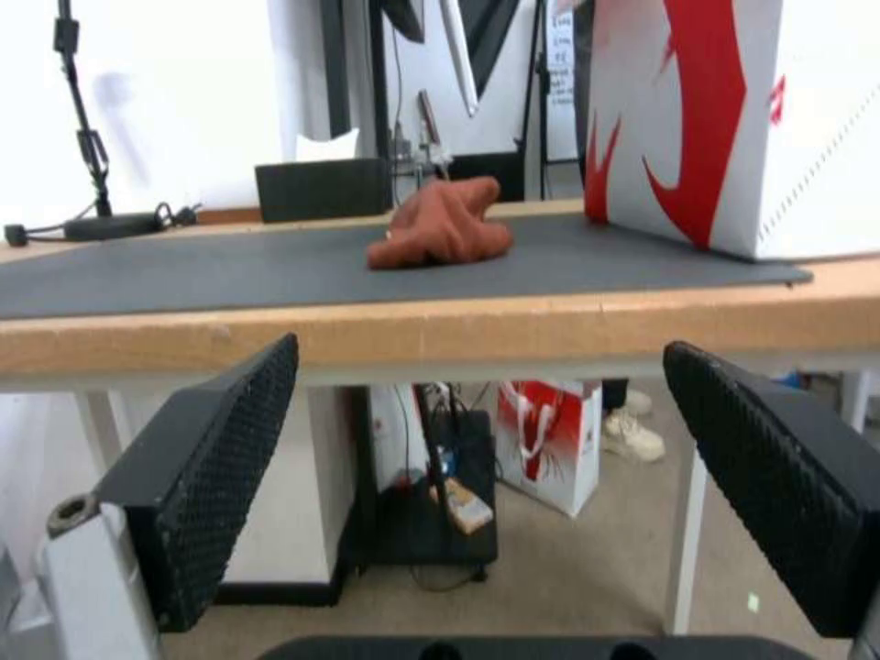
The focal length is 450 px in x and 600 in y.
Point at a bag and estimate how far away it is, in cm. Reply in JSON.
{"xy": [548, 420], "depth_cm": 133.9}
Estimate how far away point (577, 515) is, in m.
1.336
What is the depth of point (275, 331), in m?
0.264
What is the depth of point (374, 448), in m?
1.239
